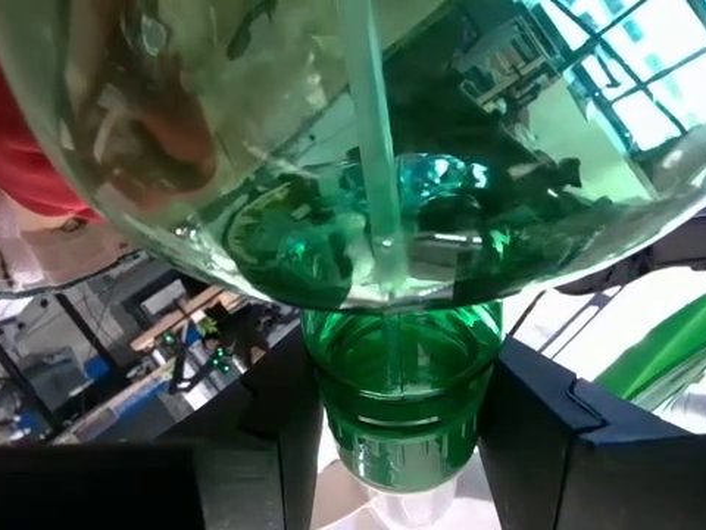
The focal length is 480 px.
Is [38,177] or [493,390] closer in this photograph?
[493,390]

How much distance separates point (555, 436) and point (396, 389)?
26 mm

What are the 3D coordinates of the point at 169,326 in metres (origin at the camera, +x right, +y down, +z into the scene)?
(-1.048, 0.348, 2.748)

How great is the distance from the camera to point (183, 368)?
3247 millimetres

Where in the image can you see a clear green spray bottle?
(389, 237)

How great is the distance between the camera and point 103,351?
3.132m

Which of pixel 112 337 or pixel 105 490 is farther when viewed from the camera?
pixel 112 337

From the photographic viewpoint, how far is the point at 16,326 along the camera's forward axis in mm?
3295

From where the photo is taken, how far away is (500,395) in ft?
0.265

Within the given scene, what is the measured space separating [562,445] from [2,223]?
0.453ft

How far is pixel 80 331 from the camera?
10.928 ft

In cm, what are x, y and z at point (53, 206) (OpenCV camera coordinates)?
(-7.3, -1.4, 11.6)

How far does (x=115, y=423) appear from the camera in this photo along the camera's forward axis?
112.34 inches

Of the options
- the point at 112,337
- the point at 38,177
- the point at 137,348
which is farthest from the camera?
the point at 112,337

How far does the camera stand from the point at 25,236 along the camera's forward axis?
5.17 inches

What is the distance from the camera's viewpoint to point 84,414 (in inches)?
114.46

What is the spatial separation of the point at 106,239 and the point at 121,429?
3.114 metres
